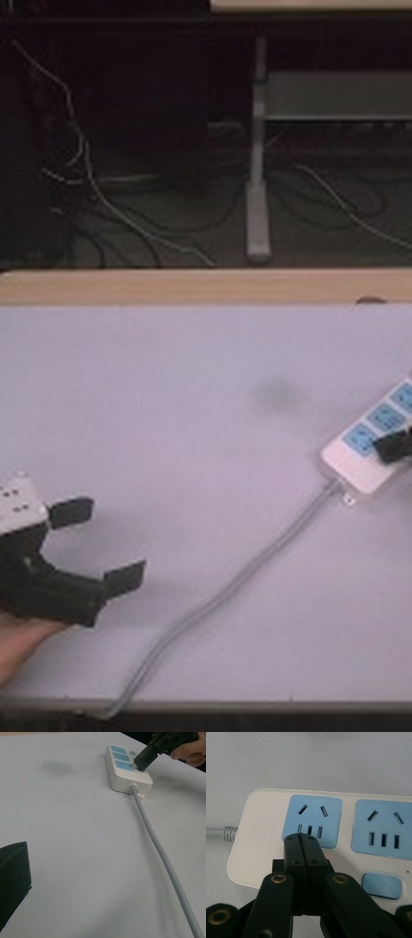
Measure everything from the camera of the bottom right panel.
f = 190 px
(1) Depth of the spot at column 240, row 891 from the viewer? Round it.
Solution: Approx. 5 inches.
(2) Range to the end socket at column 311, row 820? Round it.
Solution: Approx. 5 inches.
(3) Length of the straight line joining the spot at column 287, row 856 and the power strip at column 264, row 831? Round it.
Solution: Approx. 2 inches.
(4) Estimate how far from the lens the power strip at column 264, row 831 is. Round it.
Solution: Approx. 5 inches.
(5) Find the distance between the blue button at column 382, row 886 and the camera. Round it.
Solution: Approx. 4 inches.
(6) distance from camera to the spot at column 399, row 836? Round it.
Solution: Approx. 4 inches.
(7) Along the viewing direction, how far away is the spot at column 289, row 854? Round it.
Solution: Approx. 3 inches.
